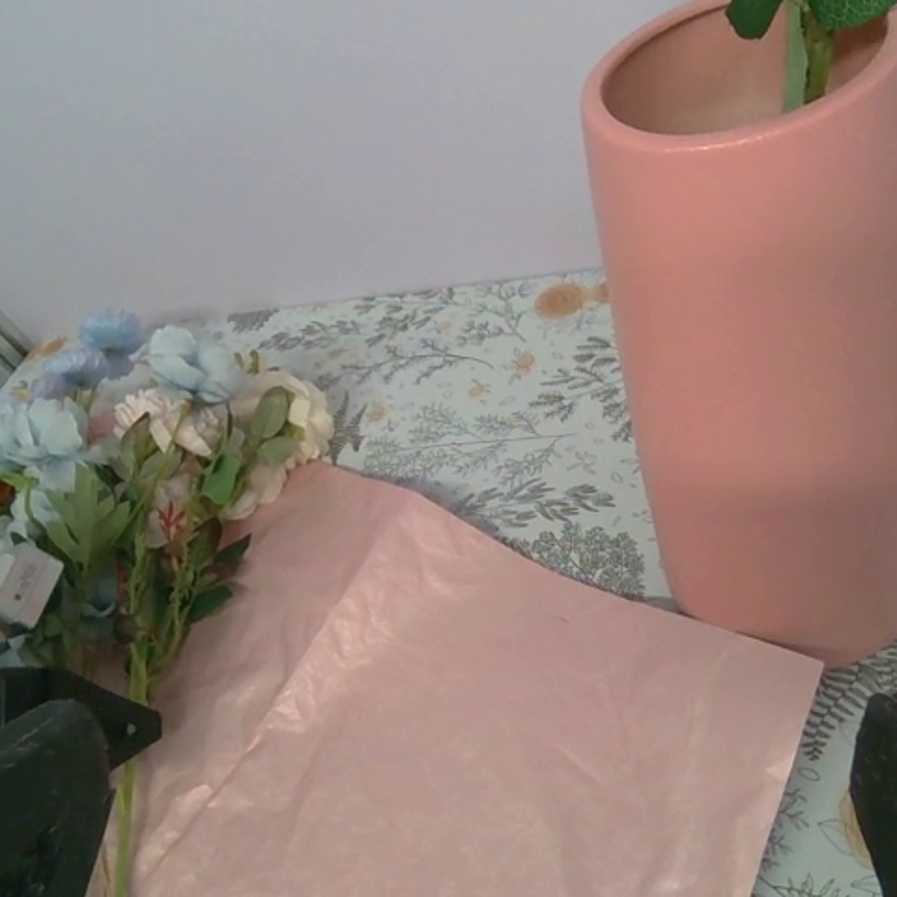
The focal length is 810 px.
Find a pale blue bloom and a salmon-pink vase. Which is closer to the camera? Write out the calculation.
Pale blue bloom: pixel (197, 369), depth ≈ 49.9 cm
Salmon-pink vase: pixel (763, 204), depth ≈ 20.4 cm
Compare the depths: 20.4 < 49.9
Closer: salmon-pink vase
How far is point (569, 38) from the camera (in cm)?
49.3
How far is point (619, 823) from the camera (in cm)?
36.1
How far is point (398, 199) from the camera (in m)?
0.622
